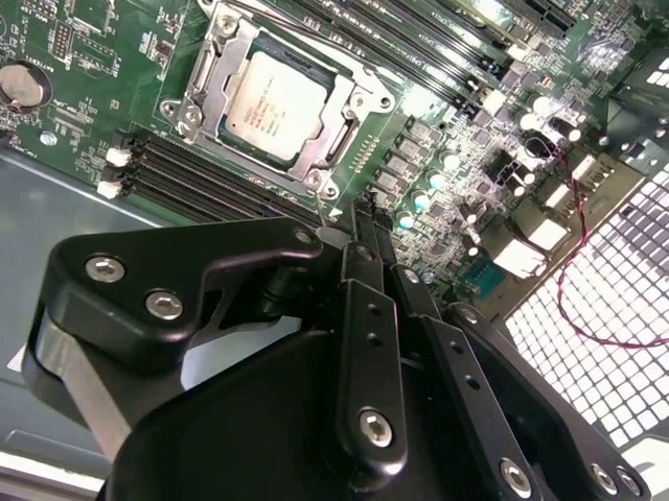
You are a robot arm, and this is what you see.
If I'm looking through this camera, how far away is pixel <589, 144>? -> ~21.2 cm
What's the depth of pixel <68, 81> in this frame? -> ~20.3 cm
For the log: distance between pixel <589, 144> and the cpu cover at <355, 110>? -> ~12.3 cm
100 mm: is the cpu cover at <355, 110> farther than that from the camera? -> yes
